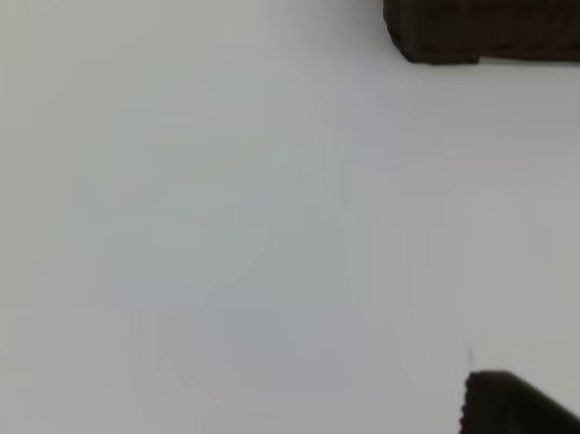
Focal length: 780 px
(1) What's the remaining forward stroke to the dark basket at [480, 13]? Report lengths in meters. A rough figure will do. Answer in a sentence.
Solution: Moving straight along its axis, the tool tip reaches the level of the dark basket at [480, 13] after 0.36 m.
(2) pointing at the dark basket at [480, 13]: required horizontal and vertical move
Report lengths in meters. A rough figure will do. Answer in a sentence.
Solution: Before approaching the dark basket at [480, 13], the arm must first move 0.16 m to the right and 0.00 m up.
